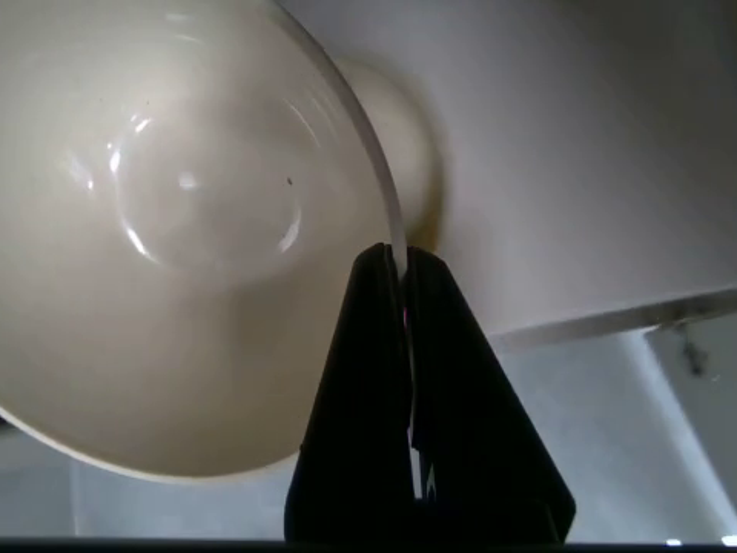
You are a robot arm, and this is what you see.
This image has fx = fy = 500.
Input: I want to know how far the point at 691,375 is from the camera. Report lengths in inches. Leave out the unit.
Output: 15.7
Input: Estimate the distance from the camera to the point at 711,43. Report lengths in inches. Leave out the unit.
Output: 8.0
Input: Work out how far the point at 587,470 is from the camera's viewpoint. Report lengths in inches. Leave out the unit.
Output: 22.9
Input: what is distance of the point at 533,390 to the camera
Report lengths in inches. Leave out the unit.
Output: 24.2
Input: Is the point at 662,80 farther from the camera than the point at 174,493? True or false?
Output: False.
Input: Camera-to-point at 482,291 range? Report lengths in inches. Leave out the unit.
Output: 9.0
